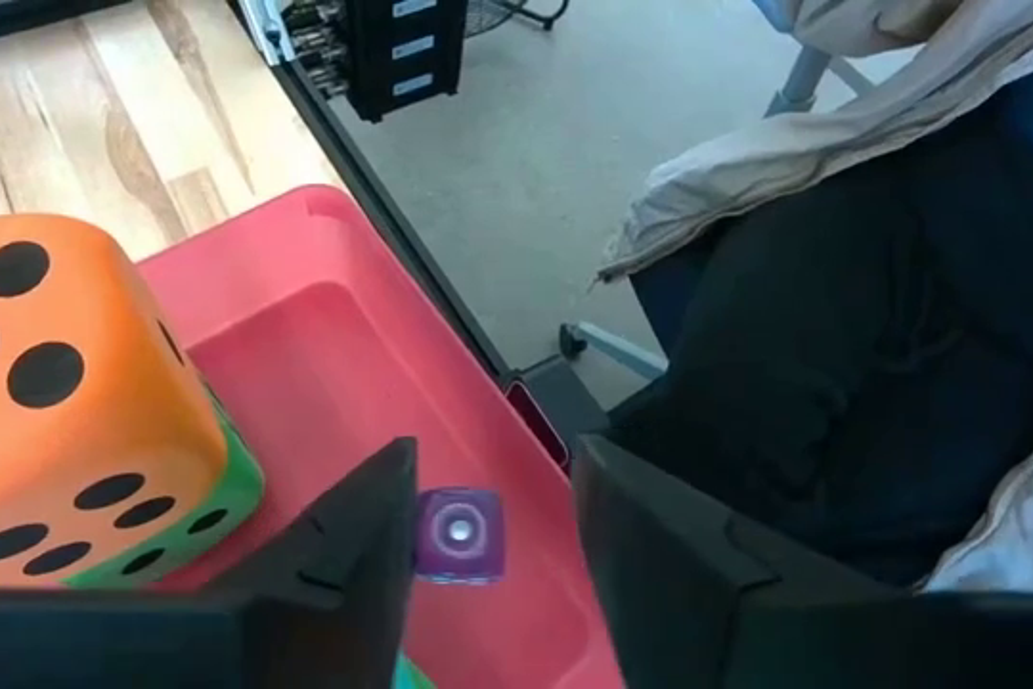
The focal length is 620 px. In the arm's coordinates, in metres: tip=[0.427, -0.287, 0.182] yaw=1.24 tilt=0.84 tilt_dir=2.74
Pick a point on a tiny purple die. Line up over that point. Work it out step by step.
Tiny purple die: at (461, 527)
Where the gripper would land: (436, 591)
Offset right in the image ≈ -0.008 m, after correcting for the viewing angle (in raw pixels, the point is right of the landing spot)
Offset up in the image ≈ -0.014 m, after correcting for the viewing angle (in raw pixels, the point is above the landing spot)
Image right, in the arm's axes = (cos(yaw), sin(yaw)) = (cos(1.24), sin(1.24)) = (0.325, 0.946)
Image up, in the arm's axes = (-sin(yaw), cos(yaw)) = (-0.946, 0.325)
Move = offset right · image right + offset up · image up = -0.008 · (0.325, 0.946) + (-0.014) · (-0.946, 0.325) = (0.011, -0.012) m
Goal = tip + move = (0.427, -0.287) + (0.011, -0.012) = (0.438, -0.299) m
Distance to move = √(0.011² + (-0.012)²) = 0.016 m
Lined up already (within 0.02 m)? 0.016 < 0.02, so yes
